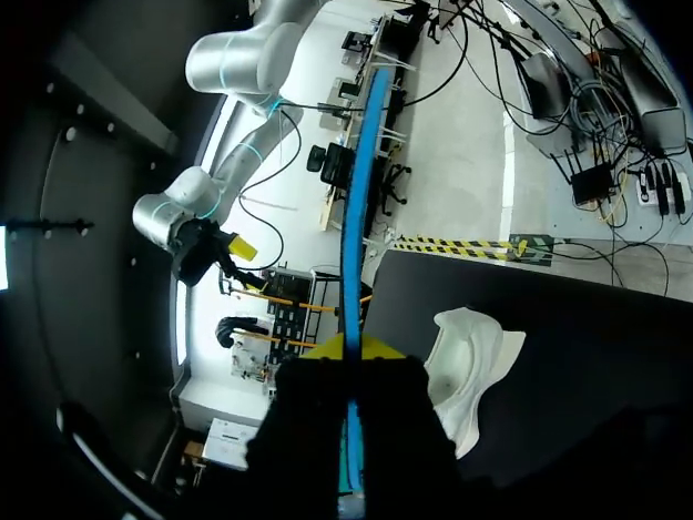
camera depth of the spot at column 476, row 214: 1345 mm
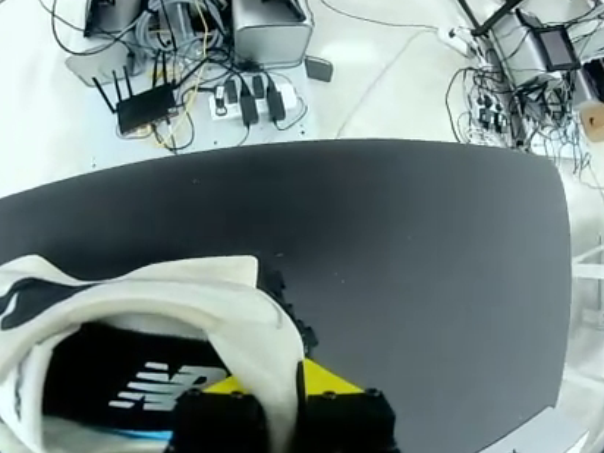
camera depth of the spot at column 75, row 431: 84 mm
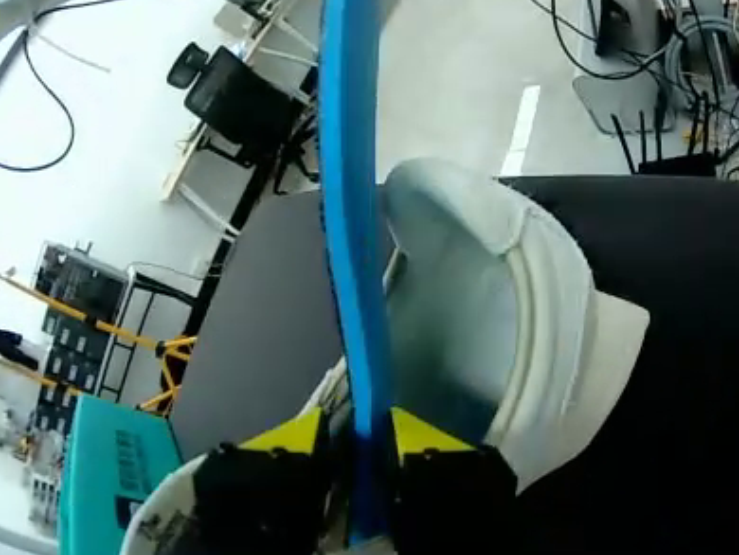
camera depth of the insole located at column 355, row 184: 91 mm
